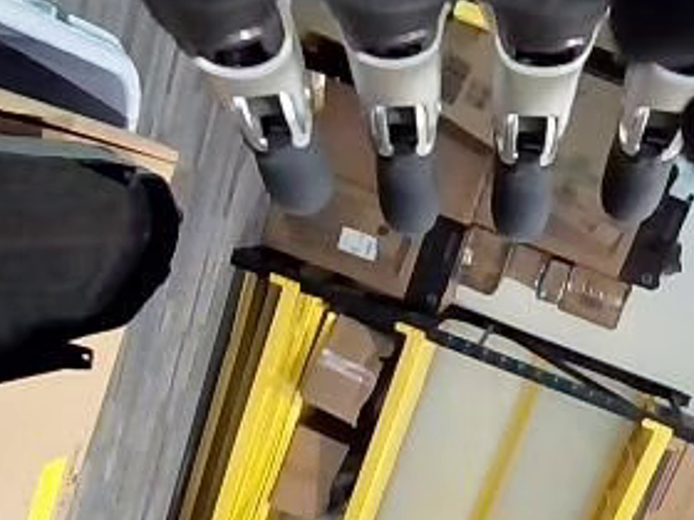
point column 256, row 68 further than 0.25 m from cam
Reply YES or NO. NO
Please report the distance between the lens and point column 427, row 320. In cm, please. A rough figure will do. 217 cm
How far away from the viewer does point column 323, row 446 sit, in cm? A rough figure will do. 218 cm
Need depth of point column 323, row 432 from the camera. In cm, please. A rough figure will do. 221 cm
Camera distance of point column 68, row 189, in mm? 554 mm
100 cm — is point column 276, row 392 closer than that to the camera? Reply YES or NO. NO
